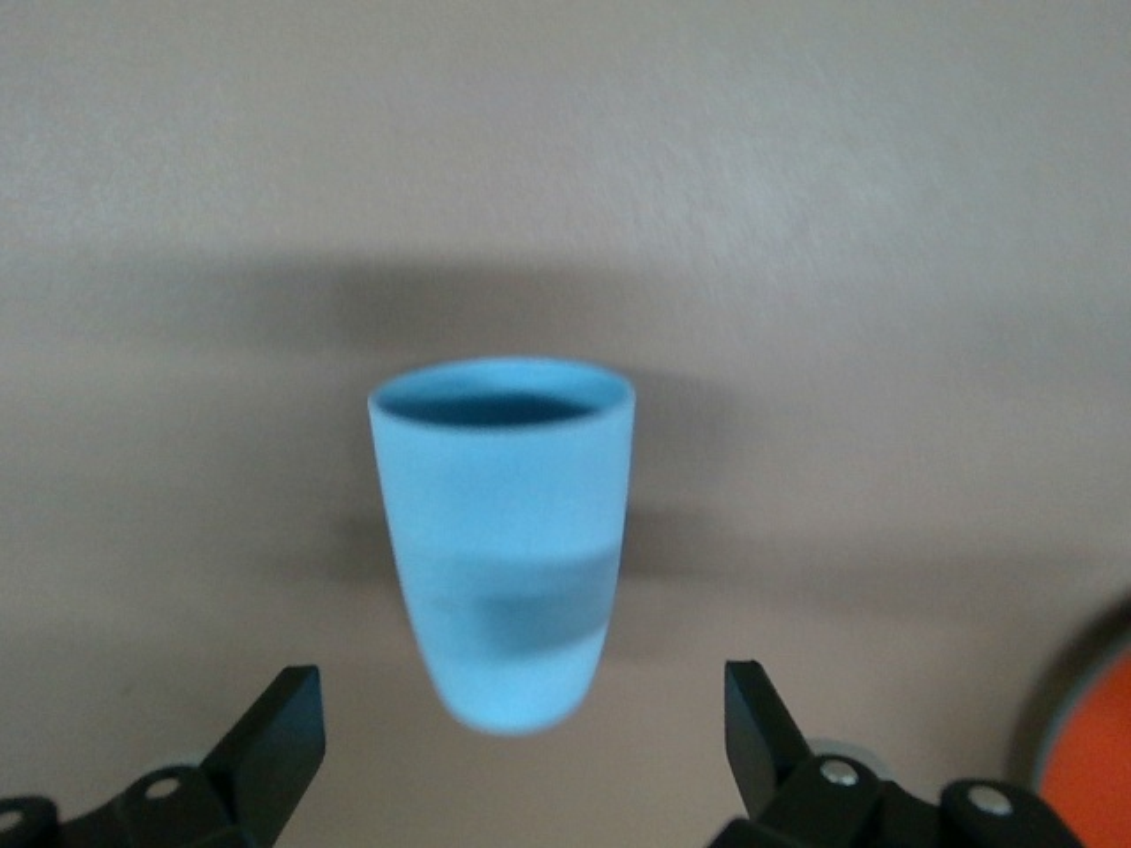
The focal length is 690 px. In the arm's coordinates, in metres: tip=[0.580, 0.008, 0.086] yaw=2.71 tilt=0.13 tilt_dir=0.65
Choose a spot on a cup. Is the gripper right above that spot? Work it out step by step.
Cup: pixel (506, 537)
Going straight down, the gripper lands at: (538, 608)
Error right in the picture: about -0.008 m
Error up in the picture: about 0.024 m
Picture right, in the arm's axes = (cos(yaw), sin(yaw)) = (cos(2.71), sin(2.71)) = (-0.908, 0.418)
Picture up, in the arm's axes = (-sin(yaw), cos(yaw)) = (-0.418, -0.908)
Move = error right * picture right + error up * picture up = -0.008 * (-0.908, 0.418) + 0.024 * (-0.418, -0.908) = (-0.003, -0.025) m
Target = tip + move = (0.580, 0.008) + (-0.003, -0.025) = (0.577, -0.017) m
Length of the move = sqrt((-0.003)^2 + (-0.025)^2) = 0.025 m
Lined up (within 0.02 m)? 0.025 >= 0.02, so no
